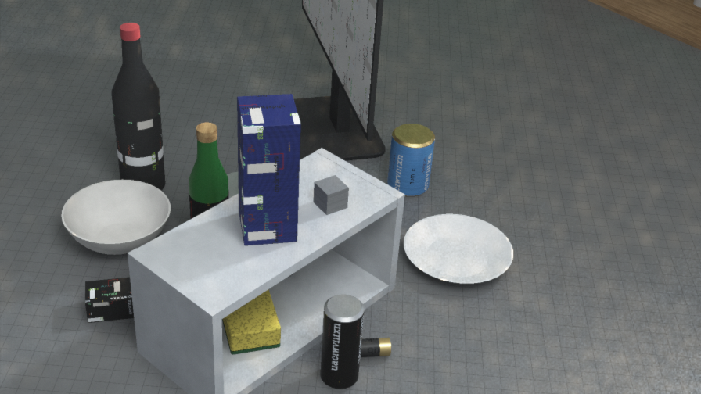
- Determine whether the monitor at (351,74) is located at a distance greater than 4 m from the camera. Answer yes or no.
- No
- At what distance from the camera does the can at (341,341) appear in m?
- 1.27 m
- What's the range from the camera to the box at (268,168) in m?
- 1.22 m
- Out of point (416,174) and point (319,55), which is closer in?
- Point (416,174)
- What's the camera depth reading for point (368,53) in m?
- 1.53 m
